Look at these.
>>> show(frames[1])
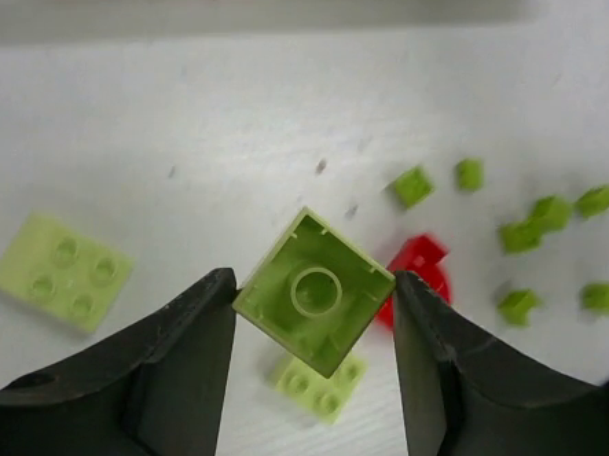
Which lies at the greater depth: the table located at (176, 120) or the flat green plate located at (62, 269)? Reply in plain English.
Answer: Between the table located at (176, 120) and the flat green plate located at (62, 269), the greater distance from the camera belongs to the table.
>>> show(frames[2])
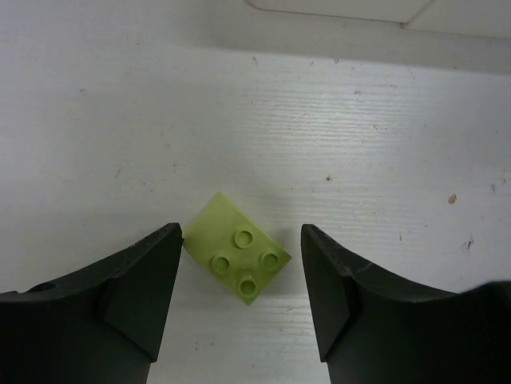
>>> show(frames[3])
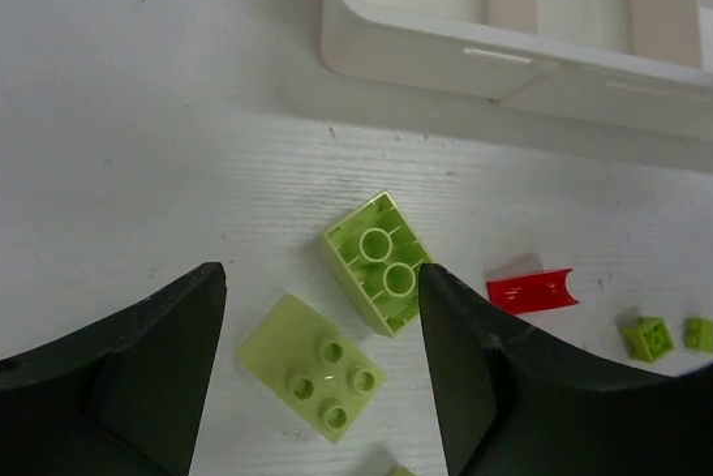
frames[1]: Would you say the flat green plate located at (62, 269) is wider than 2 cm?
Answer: yes
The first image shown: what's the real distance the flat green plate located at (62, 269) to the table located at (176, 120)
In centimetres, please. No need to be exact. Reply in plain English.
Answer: Measured point to point, the flat green plate located at (62, 269) and the table located at (176, 120) are 9 cm apart.
